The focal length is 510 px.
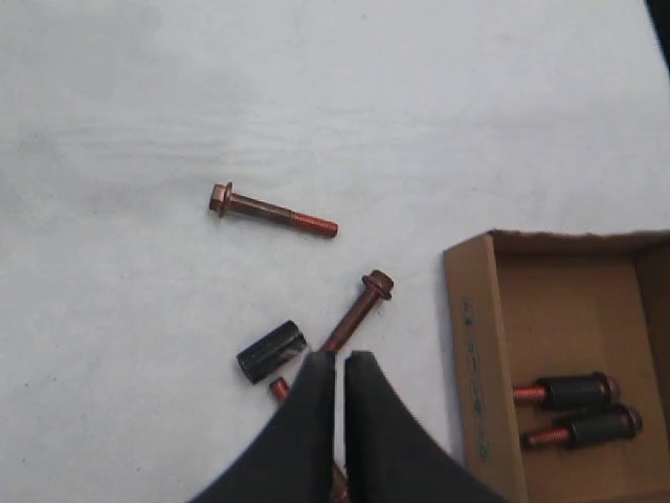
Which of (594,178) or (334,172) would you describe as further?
(594,178)

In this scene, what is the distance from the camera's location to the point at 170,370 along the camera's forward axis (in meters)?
0.26

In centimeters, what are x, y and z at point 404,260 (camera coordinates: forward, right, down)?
(30.9, 3.9, 2.0)

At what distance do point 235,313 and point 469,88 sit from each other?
219 millimetres

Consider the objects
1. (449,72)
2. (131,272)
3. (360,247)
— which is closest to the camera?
(131,272)

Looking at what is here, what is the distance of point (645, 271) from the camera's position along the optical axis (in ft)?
1.13

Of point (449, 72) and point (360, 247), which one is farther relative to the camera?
point (449, 72)

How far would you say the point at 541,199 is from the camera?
1.136 feet

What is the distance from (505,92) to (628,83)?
0.362 ft

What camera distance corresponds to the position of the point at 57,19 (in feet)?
0.95

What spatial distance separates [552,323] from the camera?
0.33m

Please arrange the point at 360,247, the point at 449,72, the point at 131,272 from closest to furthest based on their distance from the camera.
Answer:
the point at 131,272 → the point at 360,247 → the point at 449,72

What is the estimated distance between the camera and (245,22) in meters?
0.32

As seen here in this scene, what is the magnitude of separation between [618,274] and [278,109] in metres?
0.25

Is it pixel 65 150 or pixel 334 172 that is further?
pixel 334 172

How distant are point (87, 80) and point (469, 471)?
0.30 meters

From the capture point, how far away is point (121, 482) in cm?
24.4

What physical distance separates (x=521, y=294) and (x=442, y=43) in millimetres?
180

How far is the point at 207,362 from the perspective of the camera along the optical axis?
0.27 metres

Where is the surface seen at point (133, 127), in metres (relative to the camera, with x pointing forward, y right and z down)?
(0.285, -0.115, -0.056)

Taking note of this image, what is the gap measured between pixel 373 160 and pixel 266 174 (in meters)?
0.07

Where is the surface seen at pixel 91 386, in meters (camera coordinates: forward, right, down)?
(0.250, -0.121, 0.077)

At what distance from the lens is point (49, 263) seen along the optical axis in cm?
25.8
